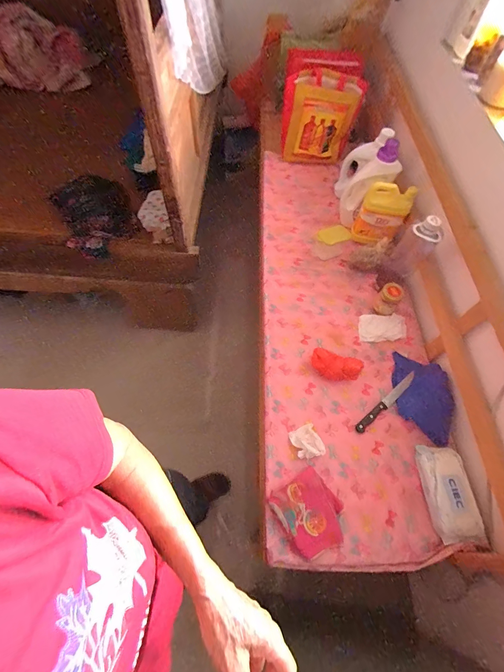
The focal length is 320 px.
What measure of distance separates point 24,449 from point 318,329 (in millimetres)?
851

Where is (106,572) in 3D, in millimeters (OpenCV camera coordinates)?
(-119, 194, 260)

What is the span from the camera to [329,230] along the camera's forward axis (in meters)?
1.13

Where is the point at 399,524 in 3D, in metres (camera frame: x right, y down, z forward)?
(0.333, 0.426, 0.718)

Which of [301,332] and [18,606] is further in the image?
[301,332]

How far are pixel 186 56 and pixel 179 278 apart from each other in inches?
25.38

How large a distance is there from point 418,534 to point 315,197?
1.17m

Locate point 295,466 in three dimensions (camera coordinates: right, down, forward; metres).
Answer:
(0.105, 0.313, 0.765)

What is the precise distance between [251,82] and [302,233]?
1098 mm

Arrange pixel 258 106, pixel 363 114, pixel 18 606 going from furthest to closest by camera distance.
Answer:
pixel 258 106, pixel 363 114, pixel 18 606

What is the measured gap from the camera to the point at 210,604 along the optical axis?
305 mm

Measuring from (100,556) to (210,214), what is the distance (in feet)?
4.26

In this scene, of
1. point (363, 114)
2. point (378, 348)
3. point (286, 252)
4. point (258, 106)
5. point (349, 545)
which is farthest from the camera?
point (258, 106)

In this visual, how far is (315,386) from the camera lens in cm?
86.1

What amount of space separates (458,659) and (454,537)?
216 mm

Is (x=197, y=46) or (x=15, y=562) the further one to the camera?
(x=197, y=46)

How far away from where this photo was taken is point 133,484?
0.35 m

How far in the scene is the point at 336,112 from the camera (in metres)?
1.22

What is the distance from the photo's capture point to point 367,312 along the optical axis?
1003 millimetres

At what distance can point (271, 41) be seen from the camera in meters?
1.50

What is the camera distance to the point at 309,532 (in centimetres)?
68.1

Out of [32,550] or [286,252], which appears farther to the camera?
[286,252]

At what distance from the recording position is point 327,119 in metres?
1.24
